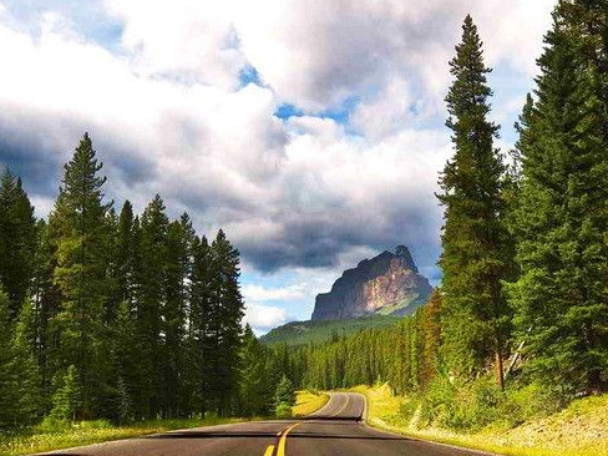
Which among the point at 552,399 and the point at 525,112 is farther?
the point at 525,112

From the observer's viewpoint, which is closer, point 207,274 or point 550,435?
point 550,435

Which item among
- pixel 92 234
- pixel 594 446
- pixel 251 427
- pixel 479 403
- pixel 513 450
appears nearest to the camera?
pixel 513 450

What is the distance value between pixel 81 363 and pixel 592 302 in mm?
30121

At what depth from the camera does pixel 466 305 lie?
110 ft

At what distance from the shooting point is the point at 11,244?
52950 millimetres

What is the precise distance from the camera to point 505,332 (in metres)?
32.8

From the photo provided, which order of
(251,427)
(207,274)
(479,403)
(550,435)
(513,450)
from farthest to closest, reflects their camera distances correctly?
(207,274) > (479,403) > (251,427) > (550,435) > (513,450)

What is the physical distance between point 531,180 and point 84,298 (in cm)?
2867

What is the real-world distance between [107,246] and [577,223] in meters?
30.4

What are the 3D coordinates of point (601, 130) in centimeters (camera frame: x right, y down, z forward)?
(1422, -469, 2905)

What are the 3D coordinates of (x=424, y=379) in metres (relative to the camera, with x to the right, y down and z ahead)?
(14.90, 19.13, 73.42)

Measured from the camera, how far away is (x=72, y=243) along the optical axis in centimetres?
3827

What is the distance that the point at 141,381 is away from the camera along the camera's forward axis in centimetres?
4538

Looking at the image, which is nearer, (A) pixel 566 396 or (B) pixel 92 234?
(A) pixel 566 396

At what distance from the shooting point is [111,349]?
4121 cm

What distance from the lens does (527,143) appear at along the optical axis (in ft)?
99.8

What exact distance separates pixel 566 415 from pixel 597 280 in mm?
5580

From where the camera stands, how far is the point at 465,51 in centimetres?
3642

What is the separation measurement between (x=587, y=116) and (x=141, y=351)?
3534 cm

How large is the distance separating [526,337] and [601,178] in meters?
7.47

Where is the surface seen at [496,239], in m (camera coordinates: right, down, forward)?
(10.72, 0.70, 33.34)

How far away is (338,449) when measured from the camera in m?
13.9
